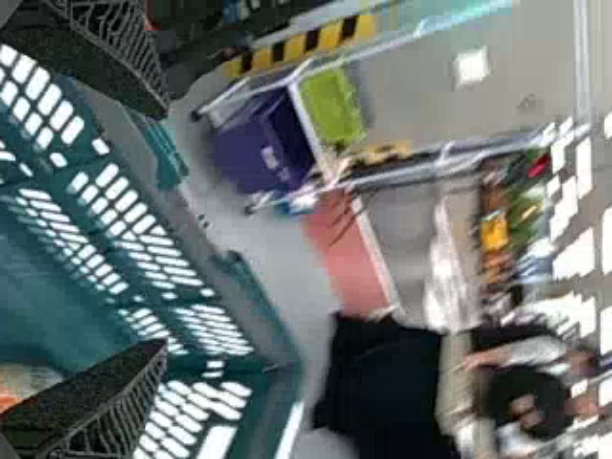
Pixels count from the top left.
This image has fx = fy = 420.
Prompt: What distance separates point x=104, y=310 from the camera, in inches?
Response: 20.5 in

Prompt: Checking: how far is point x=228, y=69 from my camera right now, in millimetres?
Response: 2236 mm

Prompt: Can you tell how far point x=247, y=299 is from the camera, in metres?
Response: 0.414 m

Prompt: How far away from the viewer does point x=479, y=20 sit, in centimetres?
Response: 168.1 cm

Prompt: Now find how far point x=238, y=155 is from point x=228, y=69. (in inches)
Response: 26.3 in

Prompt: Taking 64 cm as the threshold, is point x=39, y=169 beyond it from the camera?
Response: Nope

